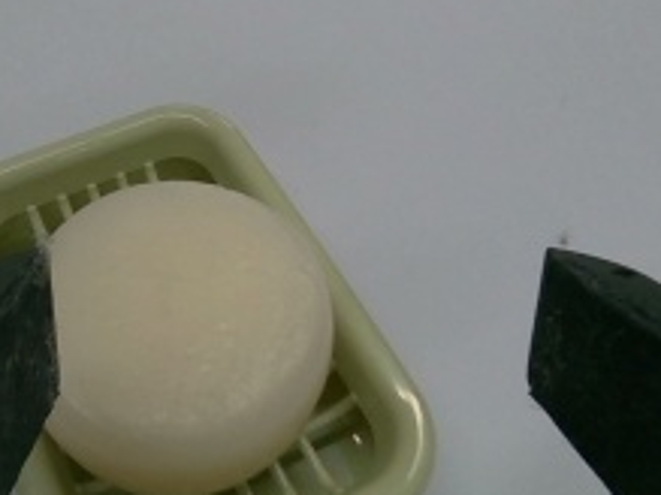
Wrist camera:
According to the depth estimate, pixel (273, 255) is 14.0 cm from the camera.
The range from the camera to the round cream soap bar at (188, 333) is 12.6 cm.
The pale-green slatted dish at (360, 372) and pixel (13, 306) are 9.2 cm apart.
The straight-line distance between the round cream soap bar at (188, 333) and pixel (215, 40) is 15.2 cm.
